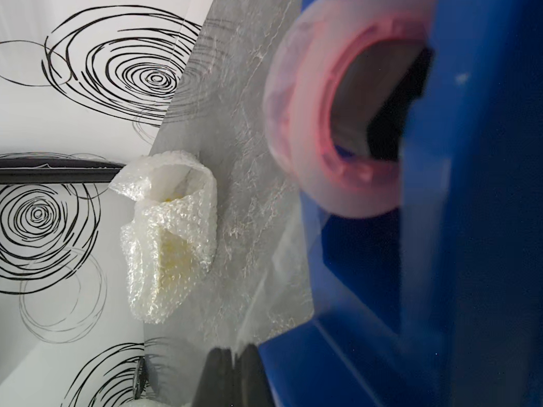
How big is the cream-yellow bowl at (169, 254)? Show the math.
True span ≈ 14.5 cm
Edges: (159, 154), (182, 302)
Span in the image = √((182 − 159)² + (302 − 154)²) = 150 px
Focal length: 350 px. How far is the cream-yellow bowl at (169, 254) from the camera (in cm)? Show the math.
Distance from the camera = focal length × true span / span in the image = 350 × 14.5 / 150 = 33.8 cm
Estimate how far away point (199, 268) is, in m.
0.353
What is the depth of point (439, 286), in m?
0.061
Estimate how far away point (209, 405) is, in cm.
7.1
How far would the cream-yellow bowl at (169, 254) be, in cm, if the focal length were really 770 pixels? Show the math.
Distance from the camera = focal length × true span / span in the image = 770 × 14.5 / 150 = 74.4 cm
